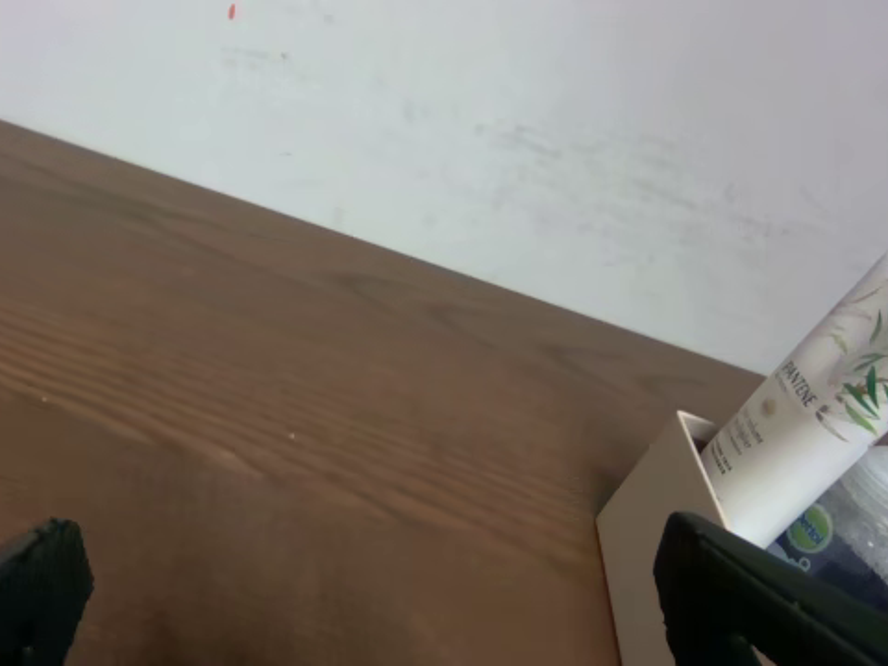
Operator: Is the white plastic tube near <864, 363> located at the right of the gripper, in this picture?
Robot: yes
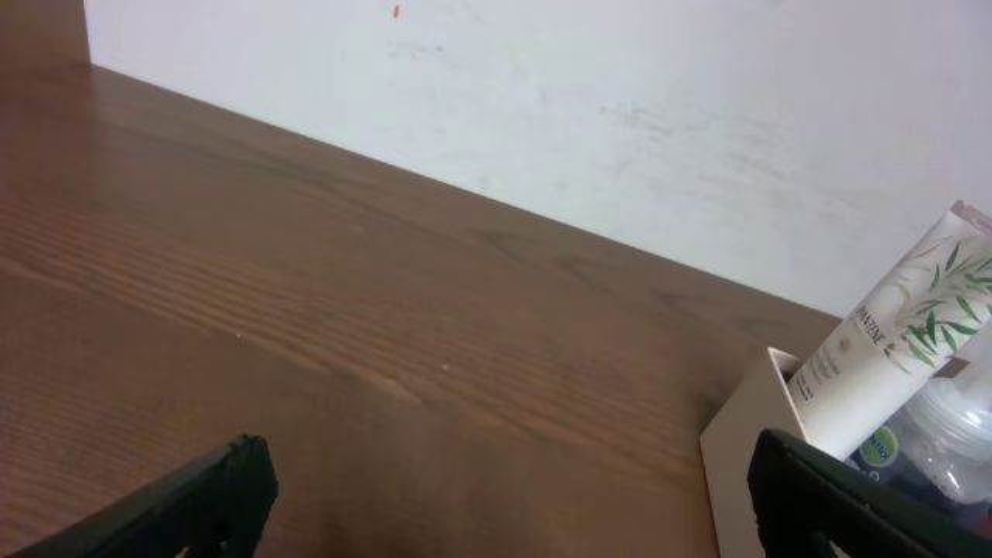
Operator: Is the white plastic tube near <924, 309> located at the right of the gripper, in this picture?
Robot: yes
